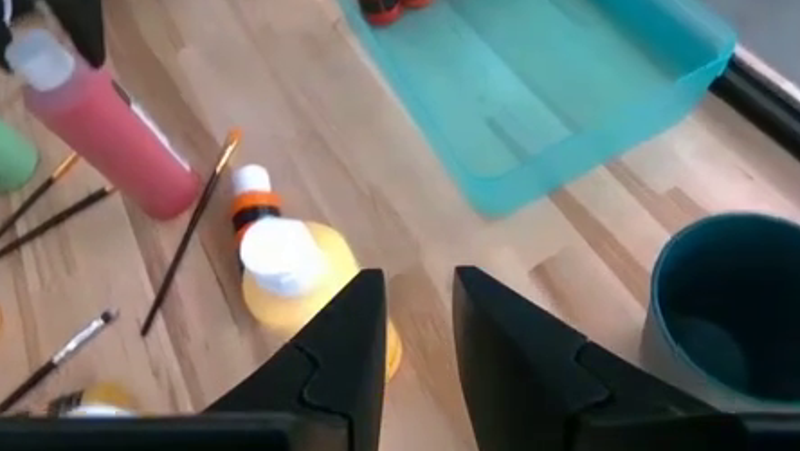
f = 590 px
### What's the as-the-crow-flies distance from the translucent green tray seen at (554,62) to the bottle seen at (78,100)?
328 mm.

### What's the minimum gripper opening that fits around the bottle seen at (78,100)?
46 mm.

### Give the true size of the bottle seen at (78,100) along its longest axis.
160 mm.

### How far is the bottle seen at (78,100) from me, looking through this camera?
330 mm.

